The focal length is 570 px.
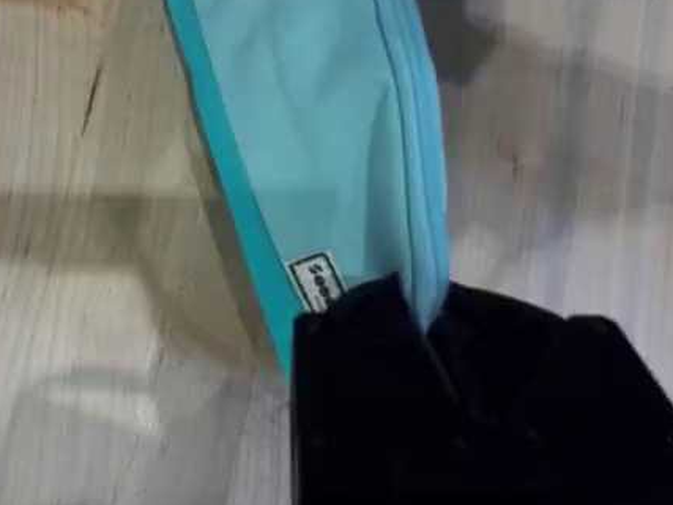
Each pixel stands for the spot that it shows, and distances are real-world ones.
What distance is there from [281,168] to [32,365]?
130 mm

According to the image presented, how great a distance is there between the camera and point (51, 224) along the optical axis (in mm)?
229

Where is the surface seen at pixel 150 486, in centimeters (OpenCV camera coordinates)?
(-7.9, 9.9, 23.7)

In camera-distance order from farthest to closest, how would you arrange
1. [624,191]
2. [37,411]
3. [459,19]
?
[624,191], [459,19], [37,411]

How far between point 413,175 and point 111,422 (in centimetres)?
15.9

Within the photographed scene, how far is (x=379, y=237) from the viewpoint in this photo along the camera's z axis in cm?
19.5

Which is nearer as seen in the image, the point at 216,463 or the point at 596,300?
the point at 216,463

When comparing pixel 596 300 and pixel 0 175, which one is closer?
pixel 0 175

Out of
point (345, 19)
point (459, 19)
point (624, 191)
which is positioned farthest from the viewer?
point (624, 191)

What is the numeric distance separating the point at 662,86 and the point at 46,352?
355mm

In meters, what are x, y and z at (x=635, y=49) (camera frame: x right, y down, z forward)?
(0.169, -0.115, 0.342)

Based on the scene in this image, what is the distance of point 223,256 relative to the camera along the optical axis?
9.98 inches

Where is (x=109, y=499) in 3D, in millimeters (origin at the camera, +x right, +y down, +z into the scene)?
(-94, 102, 231)

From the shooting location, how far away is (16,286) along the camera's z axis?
0.732ft

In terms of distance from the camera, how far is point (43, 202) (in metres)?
0.229

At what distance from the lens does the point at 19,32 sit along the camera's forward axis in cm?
22.9

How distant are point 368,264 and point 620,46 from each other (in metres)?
0.237

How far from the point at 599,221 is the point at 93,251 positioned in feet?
0.857

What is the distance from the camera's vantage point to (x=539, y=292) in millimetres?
309

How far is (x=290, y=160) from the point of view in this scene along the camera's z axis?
20.4cm

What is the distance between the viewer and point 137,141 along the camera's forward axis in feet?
0.798

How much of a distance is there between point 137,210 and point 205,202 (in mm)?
30

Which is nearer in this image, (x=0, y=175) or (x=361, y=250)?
(x=361, y=250)
